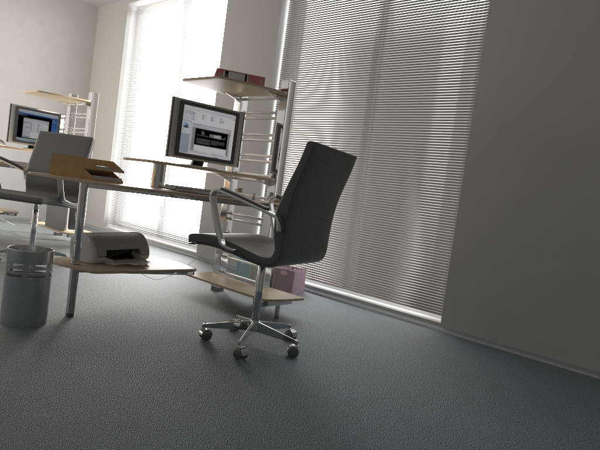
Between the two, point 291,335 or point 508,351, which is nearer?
point 291,335

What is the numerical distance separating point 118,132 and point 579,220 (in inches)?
219

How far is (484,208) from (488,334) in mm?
831

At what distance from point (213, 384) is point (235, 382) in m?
0.09

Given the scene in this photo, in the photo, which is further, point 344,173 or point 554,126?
point 554,126

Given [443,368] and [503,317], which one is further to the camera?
[503,317]

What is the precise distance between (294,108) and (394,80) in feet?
3.41

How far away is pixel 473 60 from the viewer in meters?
3.63

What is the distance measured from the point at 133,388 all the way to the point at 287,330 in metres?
1.08

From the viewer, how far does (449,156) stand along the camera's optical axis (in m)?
3.71

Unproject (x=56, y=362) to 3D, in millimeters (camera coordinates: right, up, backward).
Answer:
(-981, -556, -2095)

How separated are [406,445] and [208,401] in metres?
0.73

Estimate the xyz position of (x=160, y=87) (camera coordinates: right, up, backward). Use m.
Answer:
(-1.71, 1.69, -6.38)

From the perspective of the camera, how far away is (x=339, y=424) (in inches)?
74.0

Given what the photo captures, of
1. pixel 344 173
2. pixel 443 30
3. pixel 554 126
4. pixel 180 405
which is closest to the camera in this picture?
pixel 180 405

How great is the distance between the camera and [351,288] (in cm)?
423

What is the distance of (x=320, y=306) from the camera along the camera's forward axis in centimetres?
387

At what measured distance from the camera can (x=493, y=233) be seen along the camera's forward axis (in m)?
3.41

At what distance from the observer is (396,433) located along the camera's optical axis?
186 centimetres

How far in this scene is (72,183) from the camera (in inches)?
166

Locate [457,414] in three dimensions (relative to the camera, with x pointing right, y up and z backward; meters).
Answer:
(0.65, -0.78, -2.13)

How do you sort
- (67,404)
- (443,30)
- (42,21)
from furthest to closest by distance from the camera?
(42,21) → (443,30) → (67,404)

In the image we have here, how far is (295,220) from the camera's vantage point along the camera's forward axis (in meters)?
2.40
